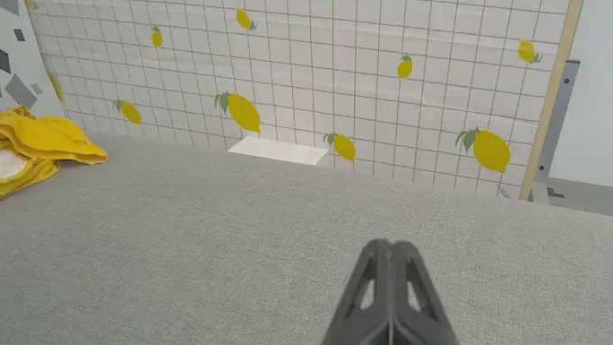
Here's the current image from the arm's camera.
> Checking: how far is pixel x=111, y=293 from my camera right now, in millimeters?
About 326 mm.
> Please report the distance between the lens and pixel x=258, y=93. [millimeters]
About 1079 mm.
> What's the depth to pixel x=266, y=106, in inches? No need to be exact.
About 43 in.
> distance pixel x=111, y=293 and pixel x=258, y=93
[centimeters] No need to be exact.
About 80 cm.
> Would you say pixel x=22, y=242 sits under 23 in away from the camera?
Yes.
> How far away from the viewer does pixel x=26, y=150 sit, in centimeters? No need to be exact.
About 49 cm.
